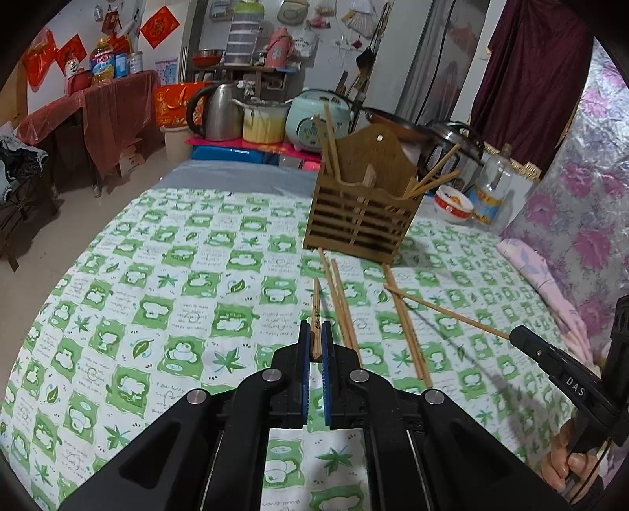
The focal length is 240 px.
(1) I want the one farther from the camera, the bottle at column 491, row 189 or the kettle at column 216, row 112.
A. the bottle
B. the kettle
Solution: B
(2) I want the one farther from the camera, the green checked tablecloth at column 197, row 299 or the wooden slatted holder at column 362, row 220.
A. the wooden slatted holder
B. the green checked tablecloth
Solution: A
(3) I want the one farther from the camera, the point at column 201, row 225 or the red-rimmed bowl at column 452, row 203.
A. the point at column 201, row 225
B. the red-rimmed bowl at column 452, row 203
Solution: B
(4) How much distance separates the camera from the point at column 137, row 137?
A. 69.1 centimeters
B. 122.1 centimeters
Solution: B
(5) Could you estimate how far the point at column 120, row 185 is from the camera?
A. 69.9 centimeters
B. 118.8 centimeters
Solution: B
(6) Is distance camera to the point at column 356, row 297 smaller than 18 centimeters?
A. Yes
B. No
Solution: B
